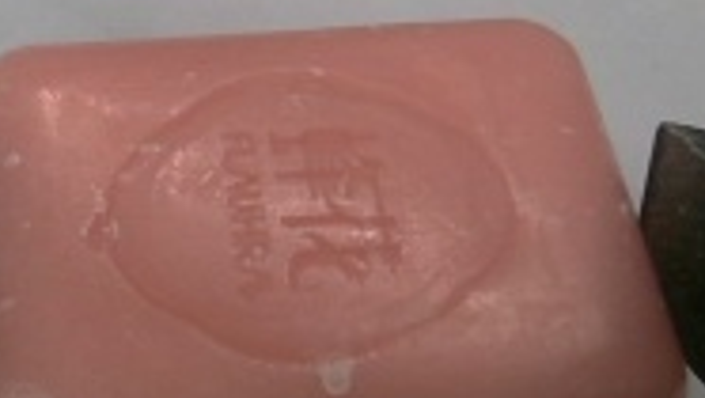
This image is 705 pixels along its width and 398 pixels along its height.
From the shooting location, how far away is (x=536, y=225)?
0.083 metres

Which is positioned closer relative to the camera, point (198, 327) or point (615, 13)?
point (198, 327)

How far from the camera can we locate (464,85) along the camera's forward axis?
0.088 metres

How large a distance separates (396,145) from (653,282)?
28mm

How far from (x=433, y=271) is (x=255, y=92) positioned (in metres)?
0.025

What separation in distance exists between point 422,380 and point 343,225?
0.051ft

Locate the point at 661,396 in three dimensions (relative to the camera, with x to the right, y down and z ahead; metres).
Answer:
(0.028, 0.018, 0.082)

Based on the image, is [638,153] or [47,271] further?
[638,153]

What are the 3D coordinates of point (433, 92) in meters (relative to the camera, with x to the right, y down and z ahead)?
(0.008, -0.011, 0.087)

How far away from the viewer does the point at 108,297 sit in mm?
73

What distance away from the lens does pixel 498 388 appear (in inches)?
3.32

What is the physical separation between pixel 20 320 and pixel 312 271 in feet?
0.088

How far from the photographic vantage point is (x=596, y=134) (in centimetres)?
9.0

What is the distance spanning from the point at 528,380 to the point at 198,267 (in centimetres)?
3.6

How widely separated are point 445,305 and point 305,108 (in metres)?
0.024

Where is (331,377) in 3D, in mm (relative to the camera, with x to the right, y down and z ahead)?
(-2, 15, 74)

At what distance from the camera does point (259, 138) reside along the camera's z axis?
81 mm

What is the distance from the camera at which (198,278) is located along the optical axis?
2.95 inches

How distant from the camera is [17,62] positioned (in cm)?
8.3

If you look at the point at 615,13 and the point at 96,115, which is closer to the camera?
the point at 96,115

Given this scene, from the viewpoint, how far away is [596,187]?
8.7cm
